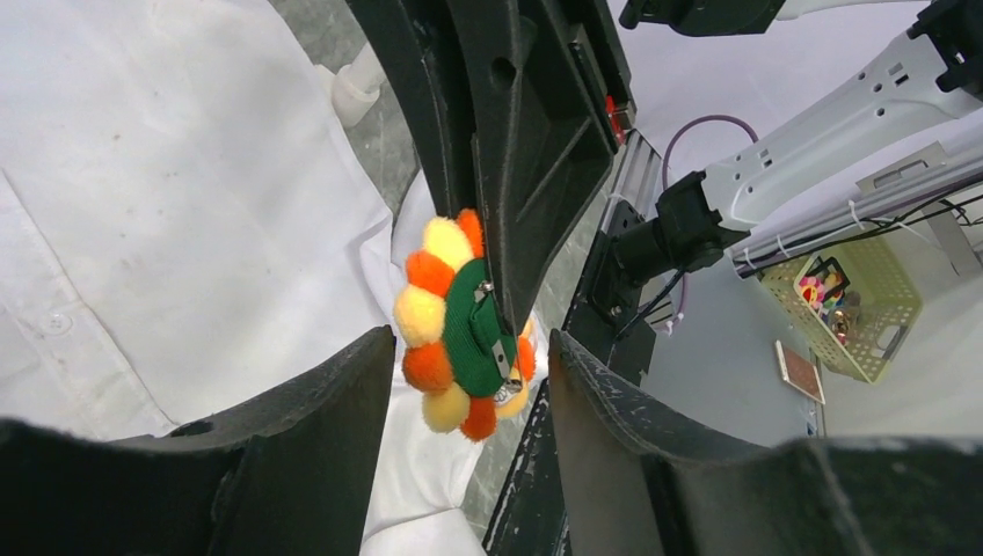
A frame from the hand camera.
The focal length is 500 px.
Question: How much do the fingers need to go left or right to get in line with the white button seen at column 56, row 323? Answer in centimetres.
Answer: Left: 21.3 centimetres

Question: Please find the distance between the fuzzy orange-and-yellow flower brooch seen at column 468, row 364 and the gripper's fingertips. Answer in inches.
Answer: ~0.3 inches

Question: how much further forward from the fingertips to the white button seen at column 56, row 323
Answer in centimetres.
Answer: ~5.8 centimetres

